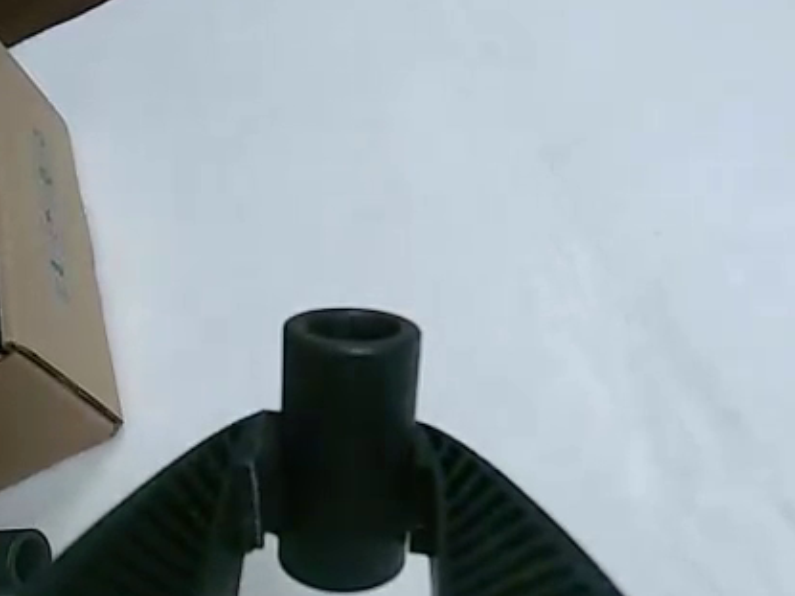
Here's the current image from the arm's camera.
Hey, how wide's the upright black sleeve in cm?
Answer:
2.1 cm.
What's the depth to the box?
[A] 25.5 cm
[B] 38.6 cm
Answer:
A
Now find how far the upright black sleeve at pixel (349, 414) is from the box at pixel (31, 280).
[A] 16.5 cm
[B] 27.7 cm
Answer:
A
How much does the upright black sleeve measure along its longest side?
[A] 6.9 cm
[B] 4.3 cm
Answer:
B
